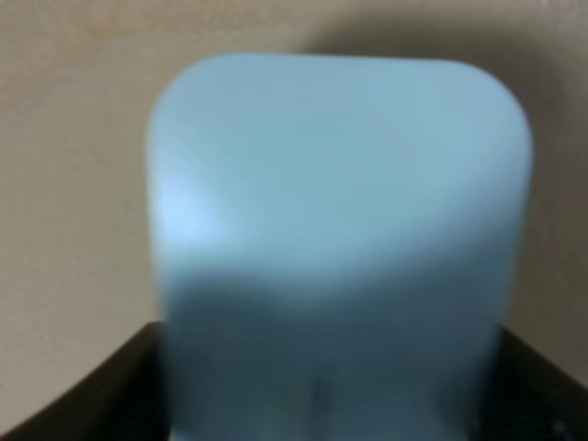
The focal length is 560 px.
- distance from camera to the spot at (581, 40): 0.11 m.
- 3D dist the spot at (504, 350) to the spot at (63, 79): 0.11 m.
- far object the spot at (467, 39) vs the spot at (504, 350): The spot at (467, 39).
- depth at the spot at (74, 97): 0.13 m.
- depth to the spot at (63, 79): 0.13 m.
